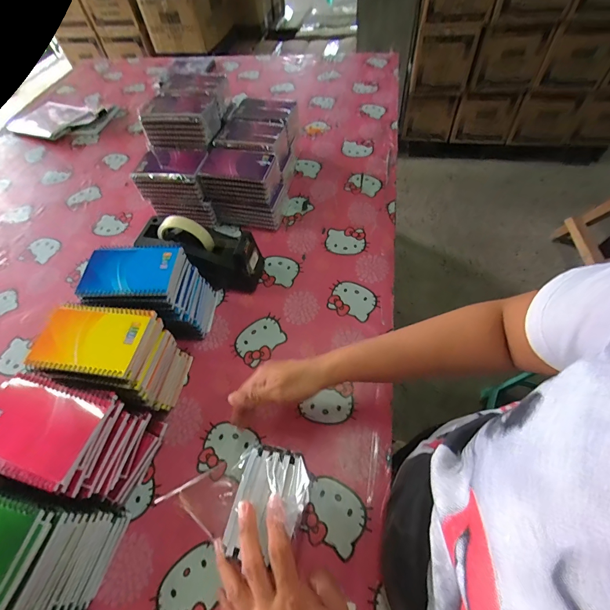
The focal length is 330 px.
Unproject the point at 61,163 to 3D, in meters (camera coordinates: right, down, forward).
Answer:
(-0.652, -0.380, 0.890)

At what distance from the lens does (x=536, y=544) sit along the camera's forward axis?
0.174 meters

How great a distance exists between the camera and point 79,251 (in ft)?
2.266

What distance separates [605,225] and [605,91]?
1.018m

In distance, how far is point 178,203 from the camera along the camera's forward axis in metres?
0.671

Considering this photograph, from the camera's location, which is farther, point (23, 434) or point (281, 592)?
point (23, 434)

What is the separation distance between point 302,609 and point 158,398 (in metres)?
0.307

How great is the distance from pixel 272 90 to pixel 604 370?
114.8cm

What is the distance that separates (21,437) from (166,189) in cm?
47.5

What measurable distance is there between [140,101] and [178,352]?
950 mm

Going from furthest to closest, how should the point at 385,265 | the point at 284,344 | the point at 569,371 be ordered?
the point at 385,265 > the point at 284,344 > the point at 569,371

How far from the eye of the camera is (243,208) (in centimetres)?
66.0

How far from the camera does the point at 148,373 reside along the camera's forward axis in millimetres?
432

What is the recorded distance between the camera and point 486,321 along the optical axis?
0.347 metres

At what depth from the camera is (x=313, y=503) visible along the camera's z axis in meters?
0.417

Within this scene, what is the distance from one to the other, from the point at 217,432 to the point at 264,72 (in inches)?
45.70

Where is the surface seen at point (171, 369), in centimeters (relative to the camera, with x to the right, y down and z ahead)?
(-19.8, 9.5, 49.1)

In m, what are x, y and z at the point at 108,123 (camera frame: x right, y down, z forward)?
(-0.585, -0.539, 0.987)

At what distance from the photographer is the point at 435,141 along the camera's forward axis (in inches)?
82.43

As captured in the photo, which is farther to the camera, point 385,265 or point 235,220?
point 235,220

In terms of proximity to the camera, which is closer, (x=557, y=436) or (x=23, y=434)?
(x=557, y=436)

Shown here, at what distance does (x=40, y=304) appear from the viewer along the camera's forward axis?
0.620 meters

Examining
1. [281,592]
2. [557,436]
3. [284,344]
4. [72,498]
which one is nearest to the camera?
[557,436]
